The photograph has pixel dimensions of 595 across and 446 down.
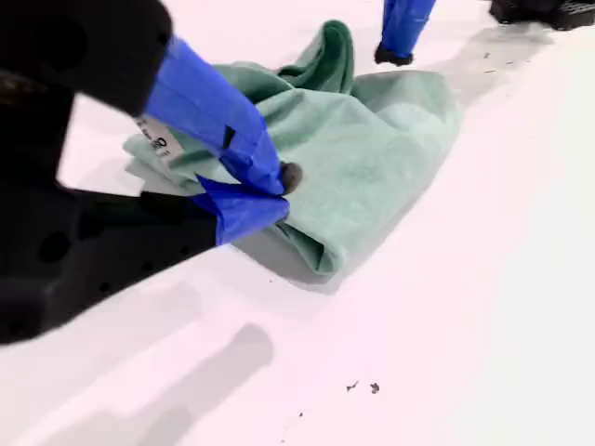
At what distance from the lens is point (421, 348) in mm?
107

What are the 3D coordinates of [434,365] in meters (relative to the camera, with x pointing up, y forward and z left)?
(-0.039, 0.103, -0.038)

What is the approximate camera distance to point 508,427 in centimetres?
9.2

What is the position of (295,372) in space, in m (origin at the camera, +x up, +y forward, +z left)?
(-0.042, 0.106, 0.001)

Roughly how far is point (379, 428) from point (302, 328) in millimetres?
36

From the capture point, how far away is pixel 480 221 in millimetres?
138

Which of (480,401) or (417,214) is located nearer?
(480,401)

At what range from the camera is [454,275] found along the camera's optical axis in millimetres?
123

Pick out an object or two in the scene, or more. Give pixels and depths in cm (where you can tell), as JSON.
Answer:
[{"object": "white worktop", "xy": [446, 325], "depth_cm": 11.1}, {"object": "pale mint-green cloth tshirt", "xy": [372, 138]}]

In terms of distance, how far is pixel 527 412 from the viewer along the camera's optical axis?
0.094m

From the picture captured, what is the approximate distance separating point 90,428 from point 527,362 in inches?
4.81

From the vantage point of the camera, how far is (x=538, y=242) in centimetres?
13.0

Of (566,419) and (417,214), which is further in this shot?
(417,214)

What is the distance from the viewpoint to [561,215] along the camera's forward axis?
138 millimetres

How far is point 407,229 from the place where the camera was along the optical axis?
0.455 ft

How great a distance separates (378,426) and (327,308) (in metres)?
0.037

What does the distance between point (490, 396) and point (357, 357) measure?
1.42 inches
